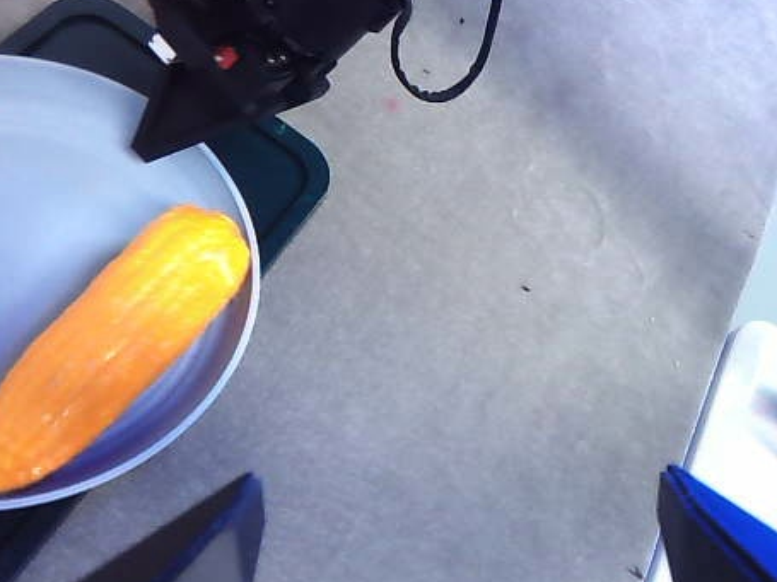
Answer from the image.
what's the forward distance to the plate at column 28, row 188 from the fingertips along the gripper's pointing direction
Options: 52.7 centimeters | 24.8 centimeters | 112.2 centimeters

24.8 centimeters

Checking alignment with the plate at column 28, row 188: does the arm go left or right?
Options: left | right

left

